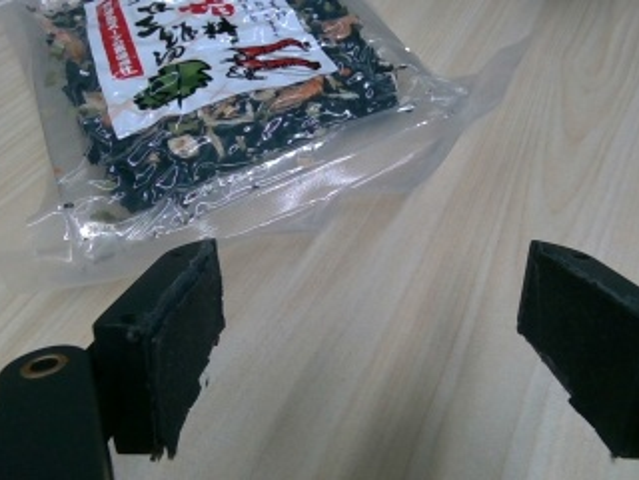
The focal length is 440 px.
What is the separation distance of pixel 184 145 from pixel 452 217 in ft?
0.36

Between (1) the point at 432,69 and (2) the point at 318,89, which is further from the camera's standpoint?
(1) the point at 432,69

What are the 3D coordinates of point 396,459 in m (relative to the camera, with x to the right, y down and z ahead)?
(0.022, 0.062, 0.122)

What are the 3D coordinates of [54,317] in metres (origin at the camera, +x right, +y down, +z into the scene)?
(-0.091, 0.026, 0.151)

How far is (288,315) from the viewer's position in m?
0.15

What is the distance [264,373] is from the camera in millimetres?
137

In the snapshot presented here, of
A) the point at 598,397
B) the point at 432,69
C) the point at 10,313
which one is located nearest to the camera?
the point at 598,397

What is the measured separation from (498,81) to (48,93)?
0.22 metres

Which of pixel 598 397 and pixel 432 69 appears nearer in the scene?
pixel 598 397

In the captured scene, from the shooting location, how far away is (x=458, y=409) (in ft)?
0.42

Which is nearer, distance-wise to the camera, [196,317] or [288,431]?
[196,317]

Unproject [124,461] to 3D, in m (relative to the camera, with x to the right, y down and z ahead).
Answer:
(-0.047, 0.054, 0.106)

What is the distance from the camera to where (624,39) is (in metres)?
0.22

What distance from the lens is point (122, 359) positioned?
2.62 inches

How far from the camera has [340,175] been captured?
0.588ft

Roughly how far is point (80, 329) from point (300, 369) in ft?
0.25

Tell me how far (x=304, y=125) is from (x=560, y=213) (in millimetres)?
109

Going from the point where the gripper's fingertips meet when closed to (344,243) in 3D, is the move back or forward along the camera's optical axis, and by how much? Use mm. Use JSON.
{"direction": "forward", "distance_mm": 49}

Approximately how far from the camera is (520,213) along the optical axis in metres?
0.17

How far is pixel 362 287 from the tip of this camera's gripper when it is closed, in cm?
4.0

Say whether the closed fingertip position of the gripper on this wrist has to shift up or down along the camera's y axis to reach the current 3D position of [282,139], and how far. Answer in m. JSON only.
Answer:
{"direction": "up", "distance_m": 0.049}

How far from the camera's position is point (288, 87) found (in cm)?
19.2

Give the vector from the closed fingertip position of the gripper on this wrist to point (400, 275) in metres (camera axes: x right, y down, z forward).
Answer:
(0.015, 0.005, 0.040)

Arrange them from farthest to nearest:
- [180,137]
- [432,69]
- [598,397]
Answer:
1. [432,69]
2. [180,137]
3. [598,397]

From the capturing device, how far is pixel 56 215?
175 millimetres

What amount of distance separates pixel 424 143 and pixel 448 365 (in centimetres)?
9.7

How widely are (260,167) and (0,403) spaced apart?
5.26 inches
